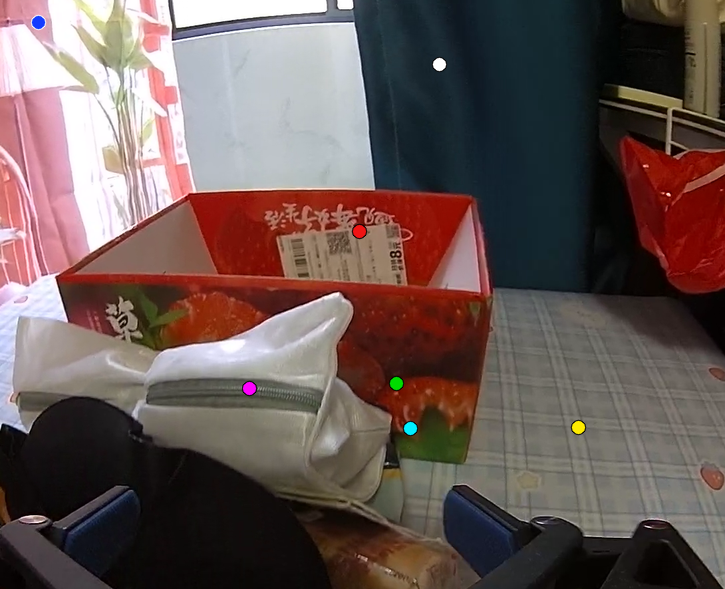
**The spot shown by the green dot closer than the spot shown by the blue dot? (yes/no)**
yes

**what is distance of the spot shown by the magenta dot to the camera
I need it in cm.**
19.7

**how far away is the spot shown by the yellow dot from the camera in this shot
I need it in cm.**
36.0

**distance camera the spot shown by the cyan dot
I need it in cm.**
32.1

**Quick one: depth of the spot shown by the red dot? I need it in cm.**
50.5

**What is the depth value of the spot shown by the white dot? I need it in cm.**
53.3

